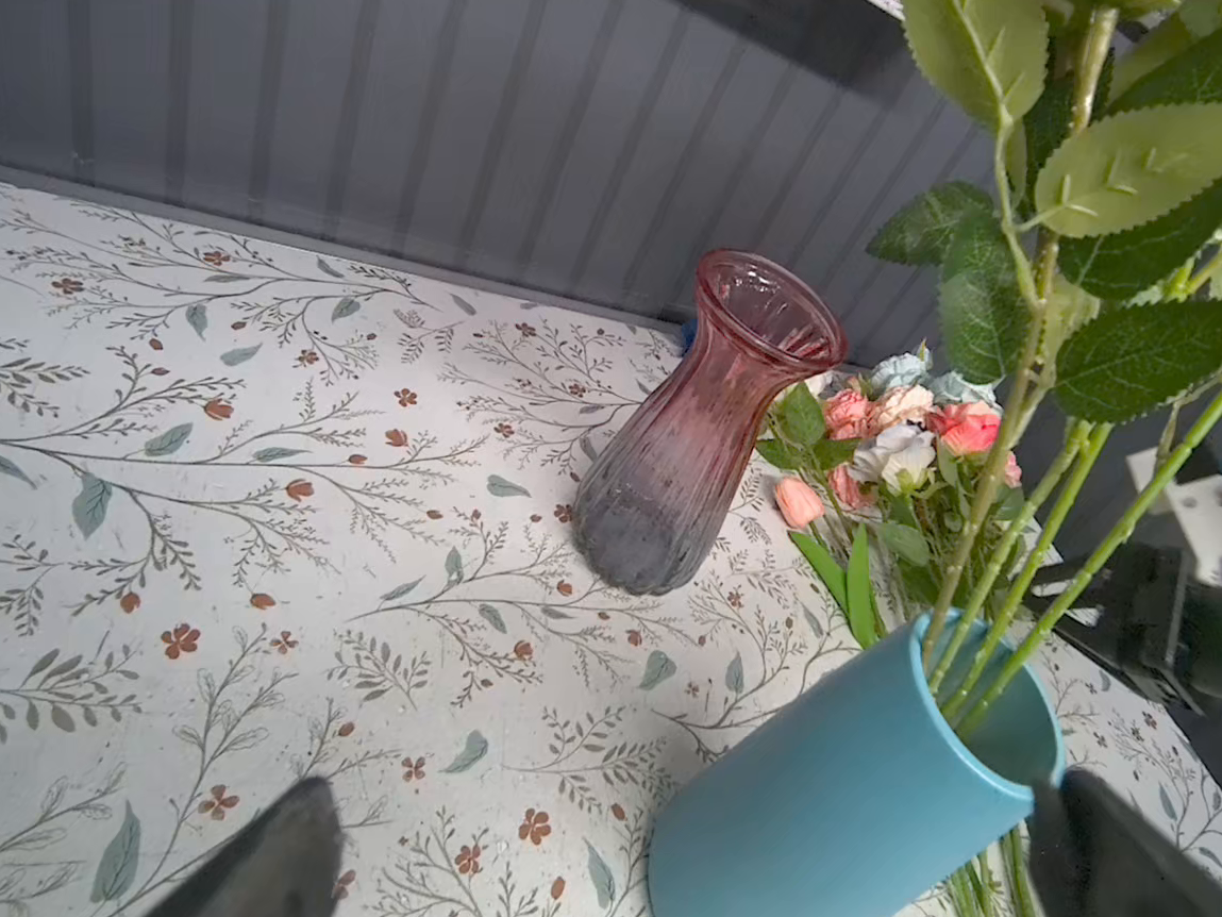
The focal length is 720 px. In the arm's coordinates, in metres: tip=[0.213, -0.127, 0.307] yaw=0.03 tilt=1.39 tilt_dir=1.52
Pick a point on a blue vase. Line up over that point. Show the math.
Blue vase: pixel (850, 805)
Going straight down, the gripper lands: below the picture
Offset right in the picture ≈ 0.137 m
Offset up in the picture ≈ 0.085 m
Picture right, in the arm's axes = (cos(yaw), sin(yaw)) = (cos(0.03), sin(0.03)) = (1.000, 0.030)
Picture up, in the arm's axes = (-sin(yaw), cos(yaw)) = (-0.030, 1.000)
Move = offset right * picture right + offset up * picture up = 0.137 * (1.000, 0.030) + 0.085 * (-0.030, 1.000) = (0.134, 0.089) m
Target = tip + move = (0.213, -0.127) + (0.134, 0.089) = (0.347, -0.038) m
Distance to move = sqrt(0.134^2 + 0.089^2) = 0.161 m
Lined up before moving (within 0.02 m)? 0.161 >= 0.02, so no
